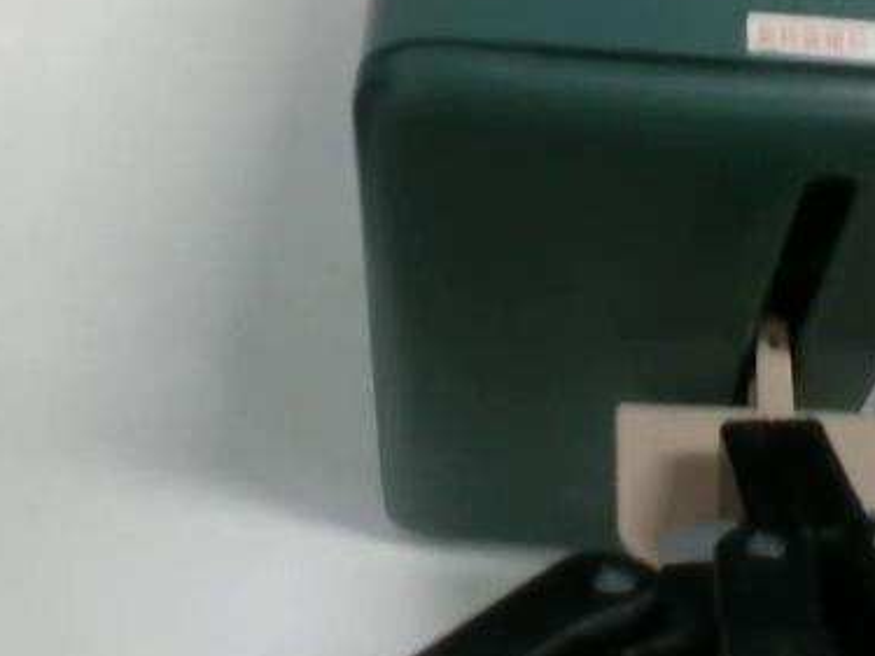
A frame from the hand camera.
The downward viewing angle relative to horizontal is 59°.
